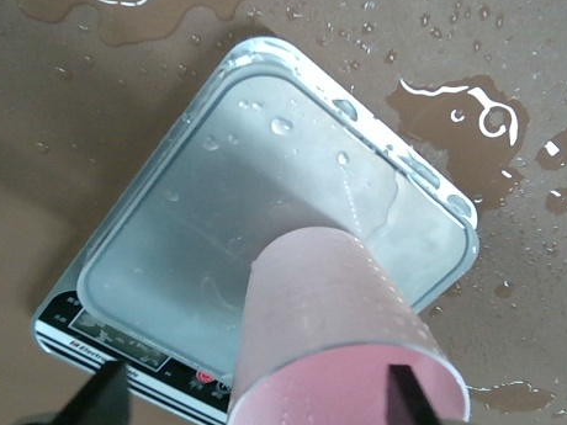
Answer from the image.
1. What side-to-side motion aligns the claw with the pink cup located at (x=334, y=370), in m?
right by 0.028
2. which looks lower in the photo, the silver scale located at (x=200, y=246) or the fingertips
the fingertips
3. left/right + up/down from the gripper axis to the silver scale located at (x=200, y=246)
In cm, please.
left by 2.9, then up by 4.3
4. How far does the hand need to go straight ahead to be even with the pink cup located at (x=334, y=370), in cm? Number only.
1.9
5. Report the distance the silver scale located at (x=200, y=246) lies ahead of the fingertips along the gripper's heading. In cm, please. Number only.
5.0
